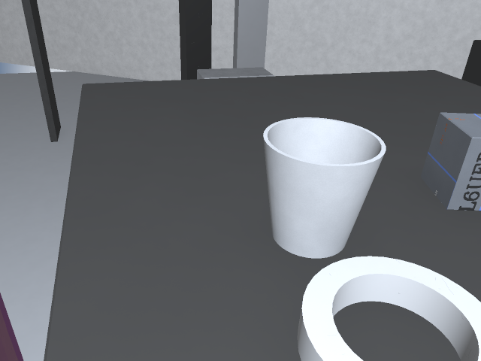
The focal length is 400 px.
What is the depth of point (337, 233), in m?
0.287
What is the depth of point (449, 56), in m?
3.241
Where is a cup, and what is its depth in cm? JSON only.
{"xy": [317, 189], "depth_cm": 26.0}
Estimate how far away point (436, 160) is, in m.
0.389
